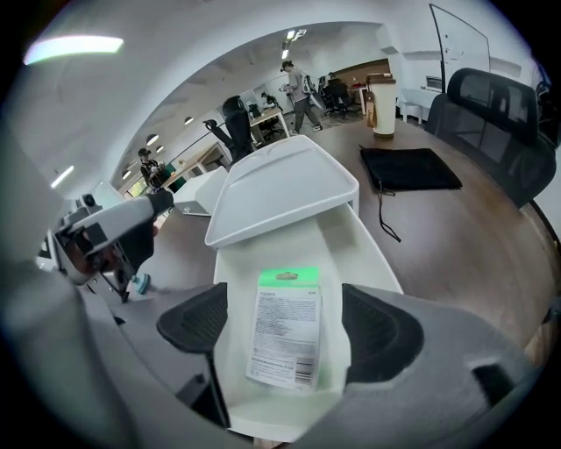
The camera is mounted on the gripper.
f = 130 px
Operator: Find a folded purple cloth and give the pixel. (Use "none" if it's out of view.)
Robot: none
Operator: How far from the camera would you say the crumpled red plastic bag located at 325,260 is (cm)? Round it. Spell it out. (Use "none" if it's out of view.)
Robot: none
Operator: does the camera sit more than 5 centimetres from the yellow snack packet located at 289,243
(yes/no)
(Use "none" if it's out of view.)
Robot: none
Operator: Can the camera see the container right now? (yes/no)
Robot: yes
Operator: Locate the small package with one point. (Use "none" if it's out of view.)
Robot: 287,307
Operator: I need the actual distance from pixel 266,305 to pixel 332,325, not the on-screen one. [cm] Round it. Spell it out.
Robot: seven centimetres
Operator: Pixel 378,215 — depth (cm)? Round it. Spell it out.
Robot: eighteen centimetres
